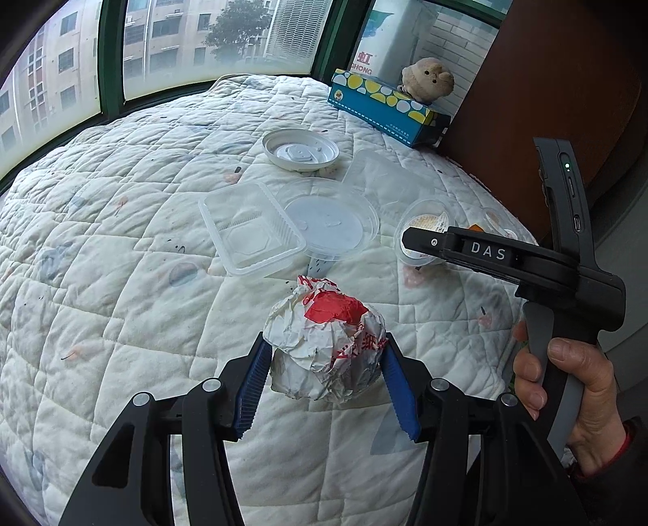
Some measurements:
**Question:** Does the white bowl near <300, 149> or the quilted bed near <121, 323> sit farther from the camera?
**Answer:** My answer is the white bowl.

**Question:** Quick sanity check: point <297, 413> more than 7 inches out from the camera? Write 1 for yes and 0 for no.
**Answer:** 0

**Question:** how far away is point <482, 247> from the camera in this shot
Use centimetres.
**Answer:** The camera is 11.6 centimetres from point <482, 247>.

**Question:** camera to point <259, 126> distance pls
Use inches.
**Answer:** Its depth is about 12.8 inches.

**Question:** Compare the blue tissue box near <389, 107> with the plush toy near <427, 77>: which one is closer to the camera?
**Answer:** The closer one is the plush toy.

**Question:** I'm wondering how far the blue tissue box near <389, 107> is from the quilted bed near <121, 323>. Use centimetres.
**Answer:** Best guess: 49.0 centimetres.

